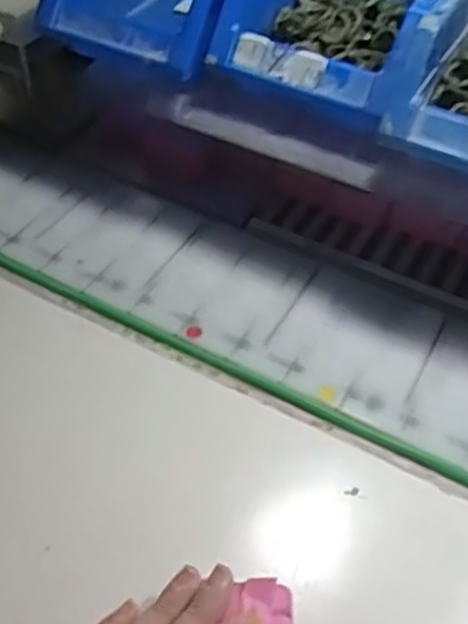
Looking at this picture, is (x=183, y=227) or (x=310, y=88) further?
(x=183, y=227)

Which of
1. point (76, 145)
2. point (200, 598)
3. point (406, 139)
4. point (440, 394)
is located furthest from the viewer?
point (76, 145)

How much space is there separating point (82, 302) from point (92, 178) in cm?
13.3

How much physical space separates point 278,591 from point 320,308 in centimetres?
20.1

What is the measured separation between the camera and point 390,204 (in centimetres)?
54.9

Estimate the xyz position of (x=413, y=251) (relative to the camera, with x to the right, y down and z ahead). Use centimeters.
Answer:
(13.5, -4.5, 54.7)

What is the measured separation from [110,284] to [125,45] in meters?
0.157

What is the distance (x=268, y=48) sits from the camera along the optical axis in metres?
0.445

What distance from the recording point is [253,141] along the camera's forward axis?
46.7 centimetres

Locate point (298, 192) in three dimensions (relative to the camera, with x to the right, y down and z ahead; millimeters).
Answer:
(51, -96, 579)

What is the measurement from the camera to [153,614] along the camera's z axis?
1.116 ft

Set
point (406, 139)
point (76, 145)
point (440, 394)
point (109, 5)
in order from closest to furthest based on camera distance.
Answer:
point (406, 139) < point (440, 394) < point (109, 5) < point (76, 145)

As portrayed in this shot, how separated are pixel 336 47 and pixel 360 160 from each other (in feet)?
0.293

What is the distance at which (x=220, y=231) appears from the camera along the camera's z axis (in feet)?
1.801

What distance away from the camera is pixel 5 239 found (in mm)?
530

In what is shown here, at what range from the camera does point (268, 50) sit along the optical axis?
445mm

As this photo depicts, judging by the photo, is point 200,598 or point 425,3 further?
point 425,3

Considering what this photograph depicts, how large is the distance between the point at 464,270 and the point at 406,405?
143 millimetres

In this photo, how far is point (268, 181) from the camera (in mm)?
579

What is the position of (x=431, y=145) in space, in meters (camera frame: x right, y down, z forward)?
(0.110, -0.093, 0.402)

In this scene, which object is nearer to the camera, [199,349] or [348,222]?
[199,349]

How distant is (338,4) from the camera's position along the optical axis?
1.672 ft

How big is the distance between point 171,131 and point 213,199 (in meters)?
0.063
